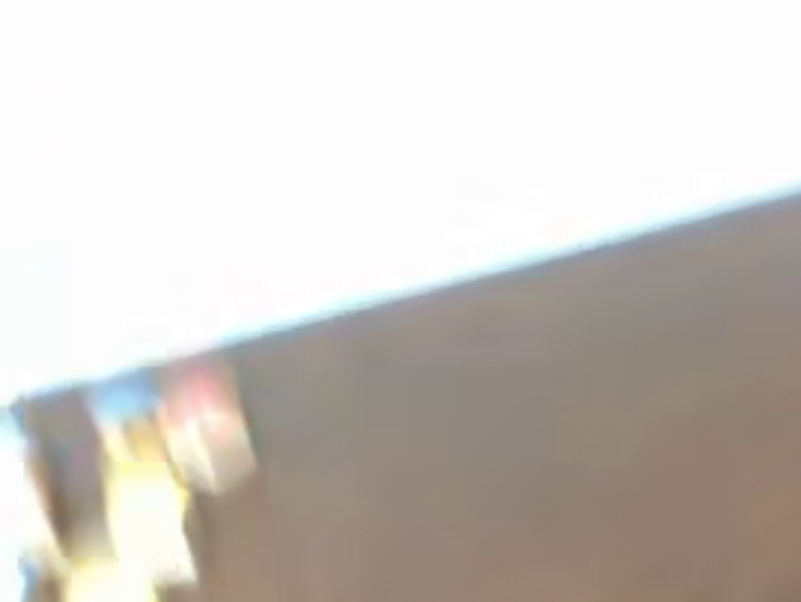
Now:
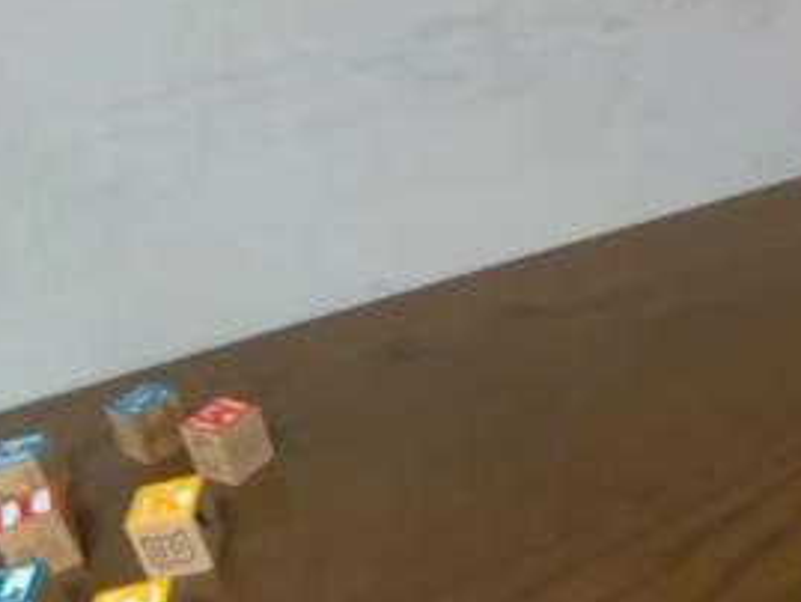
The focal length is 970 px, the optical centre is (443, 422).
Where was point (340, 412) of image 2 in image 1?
[321, 425]
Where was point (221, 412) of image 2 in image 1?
[206, 425]
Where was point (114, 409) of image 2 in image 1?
[98, 415]
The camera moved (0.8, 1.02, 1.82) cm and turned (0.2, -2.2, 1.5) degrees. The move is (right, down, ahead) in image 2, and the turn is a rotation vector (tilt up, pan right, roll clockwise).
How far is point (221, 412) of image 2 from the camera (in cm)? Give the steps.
Same point in image 1: (206, 425)
Lens distortion: small
Corrected for the turn = (206, 425) rotated by (-0.2, 2.2, -1.5) degrees = (245, 434)
Parallax in x = 245 − 221 = 24 px
Pixels from centre = 245 − 443 = -198 px
Depth = (focal length × move right − pixels from centre × move ahead) / parallax = (970 × 0.8 − (-198) × 1.82) / 24 = (776 − (-360.36)) / 24 = 1136.36 / 24 = 47.3 cm
